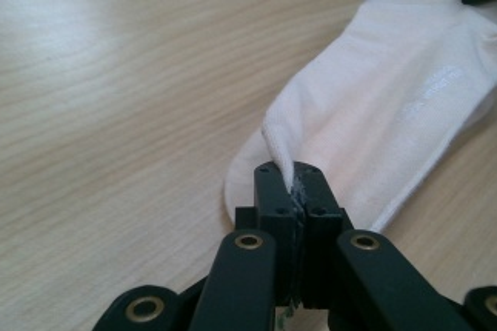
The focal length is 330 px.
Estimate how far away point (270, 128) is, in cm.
11.7
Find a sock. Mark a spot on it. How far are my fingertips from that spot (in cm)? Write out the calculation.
Where the fingertips would meet: at (282, 203), depth ≈ 11.2 cm
Sock: at (371, 111), depth ≈ 15.0 cm
Ahead = object depth - fingertip depth = 15.0 - 11.2 = 3.8 cm
Right of the fingertips ≈ 4.4 cm
Down from the fingertips ≈ -3.9 cm
Straight-line distance = √(ahead² + right² + down²) = √(3.8² + 4.4² + (-3.9)²) = 7.0 cm
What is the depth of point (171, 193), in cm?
12.9
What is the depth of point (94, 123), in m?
0.14
